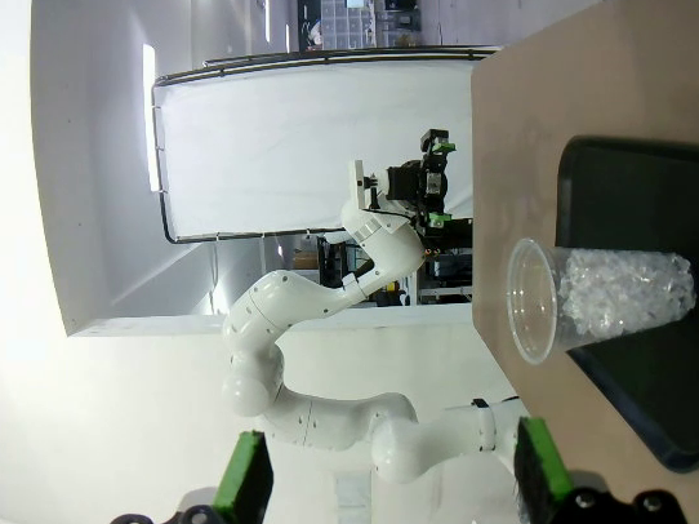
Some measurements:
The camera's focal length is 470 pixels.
pixel (41, 500) vs pixel (600, 22) nearer: pixel (600, 22)
pixel (475, 488) camera distance: 223.1 centimeters
pixel (666, 196)/pixel (52, 195) closer to camera: pixel (666, 196)
range to pixel (688, 252): 30.8 centimeters
Distance (pixel (52, 195), pixel (666, 196)): 251.6 centimeters
dist pixel (688, 252) to pixel (686, 511): 22.6 centimeters
